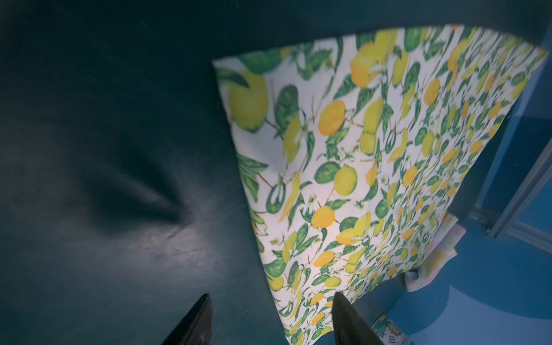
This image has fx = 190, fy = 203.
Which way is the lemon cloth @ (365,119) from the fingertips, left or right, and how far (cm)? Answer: right: 7 cm
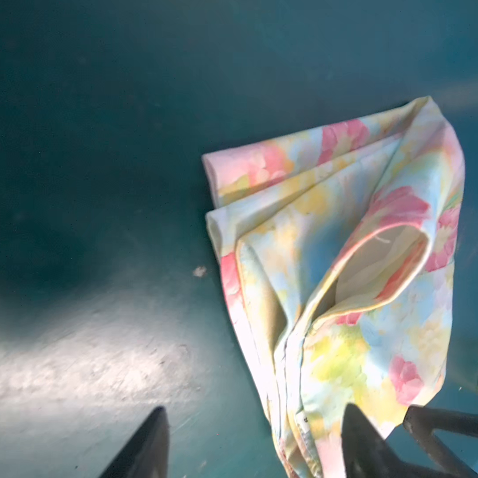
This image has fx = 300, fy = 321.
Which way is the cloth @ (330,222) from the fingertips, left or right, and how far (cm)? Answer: right: 4 cm
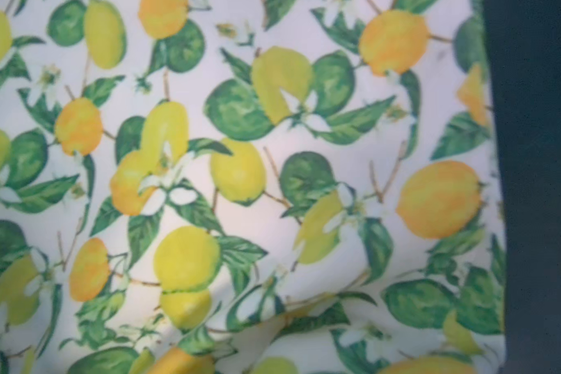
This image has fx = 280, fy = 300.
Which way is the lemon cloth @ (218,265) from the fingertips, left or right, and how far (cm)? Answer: left: 4 cm
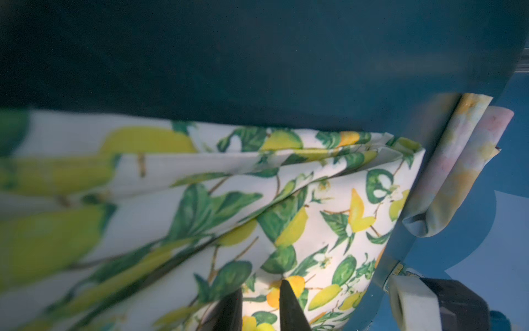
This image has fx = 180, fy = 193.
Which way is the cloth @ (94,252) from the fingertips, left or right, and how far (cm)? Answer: left: 5 cm
